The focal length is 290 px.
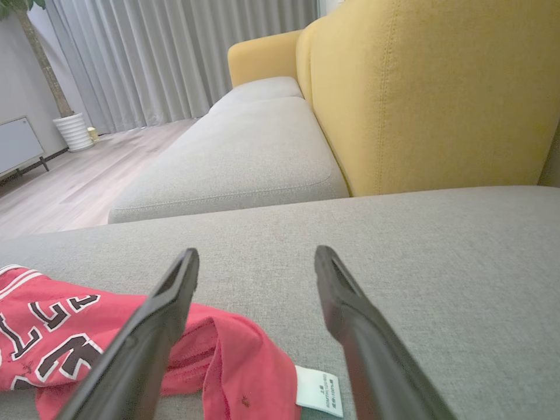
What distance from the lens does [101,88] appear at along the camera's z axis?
355.7 centimetres

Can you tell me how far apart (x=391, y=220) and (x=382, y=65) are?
0.260 meters

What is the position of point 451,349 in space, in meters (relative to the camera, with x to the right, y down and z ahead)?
(0.121, 0.098, 0.204)

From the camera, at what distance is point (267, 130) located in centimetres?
89.6

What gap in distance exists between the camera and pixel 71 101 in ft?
11.073

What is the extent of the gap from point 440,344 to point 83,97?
180.49 inches

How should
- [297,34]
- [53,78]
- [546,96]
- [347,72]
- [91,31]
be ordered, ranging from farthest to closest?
[91,31] → [53,78] → [297,34] → [347,72] → [546,96]

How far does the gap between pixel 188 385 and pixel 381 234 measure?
0.817 ft

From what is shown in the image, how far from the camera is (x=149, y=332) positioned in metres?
0.069

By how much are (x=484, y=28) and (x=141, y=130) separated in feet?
12.657

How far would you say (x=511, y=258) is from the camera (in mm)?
279

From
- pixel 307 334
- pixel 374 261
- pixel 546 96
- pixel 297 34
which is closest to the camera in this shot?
pixel 307 334

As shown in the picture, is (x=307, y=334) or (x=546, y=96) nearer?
(x=307, y=334)

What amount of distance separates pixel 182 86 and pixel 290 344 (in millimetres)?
3932

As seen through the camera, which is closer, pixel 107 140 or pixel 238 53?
pixel 238 53

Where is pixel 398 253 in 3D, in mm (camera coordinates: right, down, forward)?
(119, 45, 299)

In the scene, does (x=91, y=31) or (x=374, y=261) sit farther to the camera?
(x=91, y=31)

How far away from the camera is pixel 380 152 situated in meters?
0.532

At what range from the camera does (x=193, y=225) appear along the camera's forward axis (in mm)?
420

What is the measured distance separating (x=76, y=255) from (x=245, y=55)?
8.751 ft

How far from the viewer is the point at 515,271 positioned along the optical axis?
0.264 m

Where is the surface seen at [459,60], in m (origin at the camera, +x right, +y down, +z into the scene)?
(0.254, -0.211, 0.440)

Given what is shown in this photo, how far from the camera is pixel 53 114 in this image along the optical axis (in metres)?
3.016
